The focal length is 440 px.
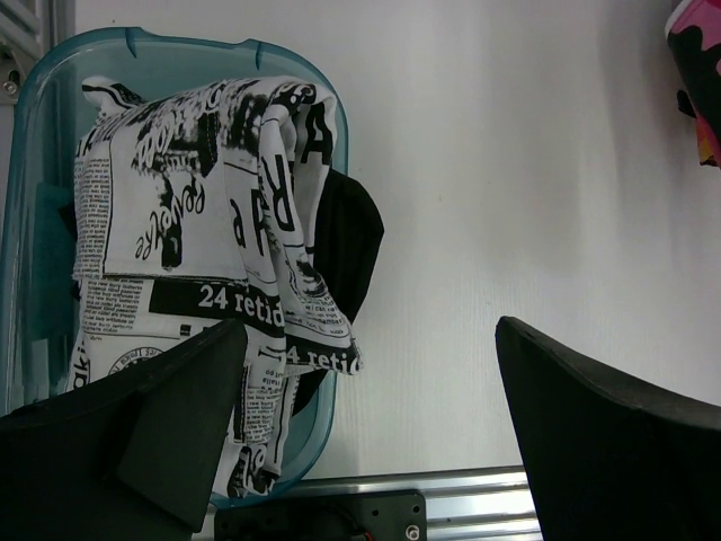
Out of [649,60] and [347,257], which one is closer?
[347,257]

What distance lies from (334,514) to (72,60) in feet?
1.46

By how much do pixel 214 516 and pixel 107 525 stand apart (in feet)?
1.27

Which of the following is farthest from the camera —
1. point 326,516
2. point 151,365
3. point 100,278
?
point 326,516

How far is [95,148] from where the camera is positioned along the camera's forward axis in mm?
312

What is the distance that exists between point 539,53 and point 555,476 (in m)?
0.47

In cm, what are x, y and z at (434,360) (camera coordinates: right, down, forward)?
(6.8, 8.9, 44.1)

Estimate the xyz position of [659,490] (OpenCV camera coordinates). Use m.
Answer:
(0.043, 0.032, 0.064)

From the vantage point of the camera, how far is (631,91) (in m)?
0.47

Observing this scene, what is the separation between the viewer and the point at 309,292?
0.27m

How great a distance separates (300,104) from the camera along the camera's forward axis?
0.25 meters

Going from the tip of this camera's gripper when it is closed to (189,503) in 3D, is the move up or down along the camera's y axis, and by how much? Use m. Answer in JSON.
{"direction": "down", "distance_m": 0.037}

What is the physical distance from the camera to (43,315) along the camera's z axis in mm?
340

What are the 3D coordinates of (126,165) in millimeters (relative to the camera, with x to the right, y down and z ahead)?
(-164, -73, 299)

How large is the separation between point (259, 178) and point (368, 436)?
11.37 inches

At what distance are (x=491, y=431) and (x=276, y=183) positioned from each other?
13.51 inches

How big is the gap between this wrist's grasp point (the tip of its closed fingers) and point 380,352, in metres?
0.29

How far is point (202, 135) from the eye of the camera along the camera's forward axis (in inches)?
10.79

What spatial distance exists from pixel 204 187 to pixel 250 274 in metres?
0.06

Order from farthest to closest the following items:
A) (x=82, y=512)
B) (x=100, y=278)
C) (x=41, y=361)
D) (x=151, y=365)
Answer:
(x=41, y=361) → (x=100, y=278) → (x=151, y=365) → (x=82, y=512)

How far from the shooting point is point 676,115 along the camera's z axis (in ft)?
1.56

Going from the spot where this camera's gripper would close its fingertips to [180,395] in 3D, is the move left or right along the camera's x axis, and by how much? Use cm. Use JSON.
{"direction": "left", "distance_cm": 4.4}

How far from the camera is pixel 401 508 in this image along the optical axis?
1.402 feet

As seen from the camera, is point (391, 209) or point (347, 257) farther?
point (391, 209)

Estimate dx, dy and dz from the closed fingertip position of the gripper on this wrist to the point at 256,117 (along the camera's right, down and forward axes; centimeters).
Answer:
(-6.3, -10.6, 9.8)

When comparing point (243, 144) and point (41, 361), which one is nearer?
point (243, 144)

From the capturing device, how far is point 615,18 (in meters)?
0.47
